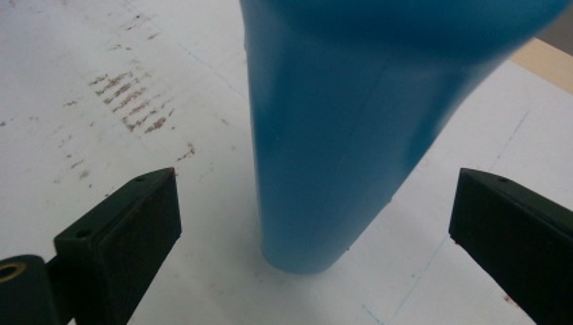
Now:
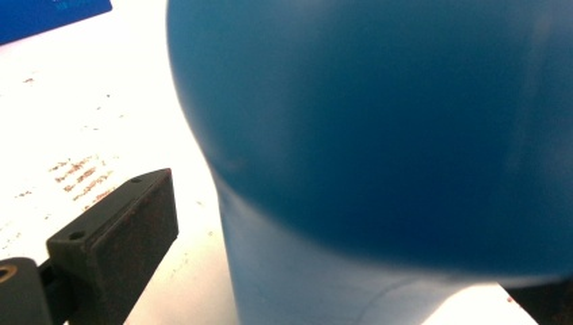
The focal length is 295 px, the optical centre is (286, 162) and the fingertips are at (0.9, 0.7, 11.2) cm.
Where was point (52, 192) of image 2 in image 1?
[94, 104]
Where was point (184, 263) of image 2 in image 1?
[210, 170]
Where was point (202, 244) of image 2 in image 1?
[225, 157]
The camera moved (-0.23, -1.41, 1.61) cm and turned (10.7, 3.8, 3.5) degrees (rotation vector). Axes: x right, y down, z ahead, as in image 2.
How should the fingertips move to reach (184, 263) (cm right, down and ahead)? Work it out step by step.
Match in image 1: (210, 170)
Lens distortion: small
Corrected for the turn = (210, 170) rotated by (-10.7, -3.8, -3.5) degrees = (189, 232)
Parallax in y = 232 - 263 = -31 px
Pixels from centre = 232 - 162 = 70 px
Depth = (focal length * move down - pixels from centre * move ahead) / parallax = (295 * (-1.41) - 70 * 1.61) / (-31) = (-415.95 - 112.7) / (-31) = -528.65 / (-31) = 17.1 cm
Right of the camera = (x - centre x) * depth / focal length = (184 - 286) * 17.1 / 295 = -5.9 cm
Down from the camera = (y - centre y) * depth / focal length = (263 - 162) * 17.1 / 295 = 5.9 cm
Offset = (right, down, depth) - fingertips = (-5.9, 5.9, 17.1) - (0.9, 0.7, 11.2) = (-6.8, 5.2, 5.9) cm
Would closing now pinch that exact spot? no
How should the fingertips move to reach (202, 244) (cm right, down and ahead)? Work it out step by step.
Match in image 1: (225, 157)
Lens distortion: small
Corrected for the turn = (225, 157) rotated by (-10.7, -3.8, -3.5) degrees = (205, 217)
Parallax in y = 217 - 244 = -27 px
Pixels from centre = 217 - 162 = 55 px
Depth = (focal length * move down - pixels from centre * move ahead) / parallax = (295 * (-1.41) - 55 * 1.61) / (-27) = (-415.95 - 88.55) / (-27) = -504.5 / (-27) = 18.7 cm
Right of the camera = (x - centre x) * depth / focal length = (202 - 286) * 18.7 / 295 = -5.3 cm
Down from the camera = (y - centre y) * depth / focal length = (244 - 162) * 18.7 / 295 = 5.2 cm
Offset = (right, down, depth) - fingertips = (-5.3, 5.2, 18.7) - (0.9, 0.7, 11.2) = (-6.2, 4.5, 7.5) cm
Would closing now pinch that exact spot? no
